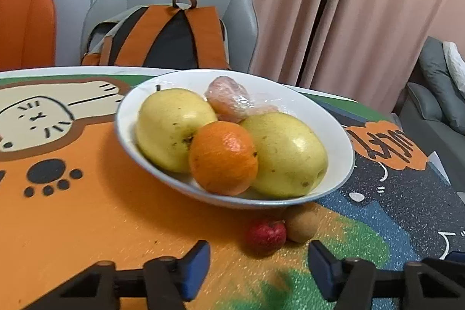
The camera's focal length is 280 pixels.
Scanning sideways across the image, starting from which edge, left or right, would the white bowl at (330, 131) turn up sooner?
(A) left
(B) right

B

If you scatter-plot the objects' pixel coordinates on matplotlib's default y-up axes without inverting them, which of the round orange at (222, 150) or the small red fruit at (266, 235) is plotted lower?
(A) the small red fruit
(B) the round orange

B

